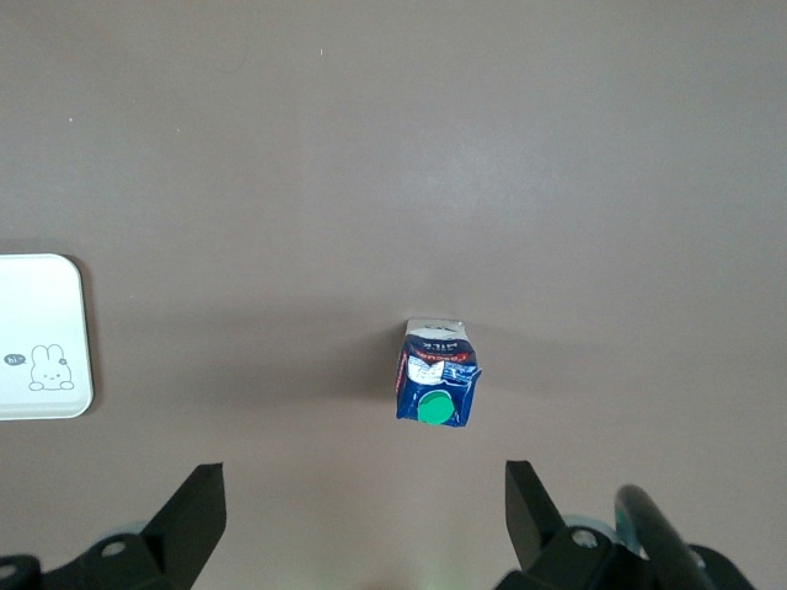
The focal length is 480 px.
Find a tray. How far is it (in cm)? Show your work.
Location: (37, 333)
Opposite edges: (47, 253), (47, 419)
Size in pixels = 419 - 253 = 166 px
Actual size ≈ 22.6 cm
Depth = focal length × actual size / size in pixels = 480 × 22.6 / 166 = 65.3 cm
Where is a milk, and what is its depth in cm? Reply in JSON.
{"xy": [437, 387], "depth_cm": 43.2}
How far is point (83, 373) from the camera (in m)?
0.634
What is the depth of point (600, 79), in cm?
58.8
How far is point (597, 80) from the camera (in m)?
0.588
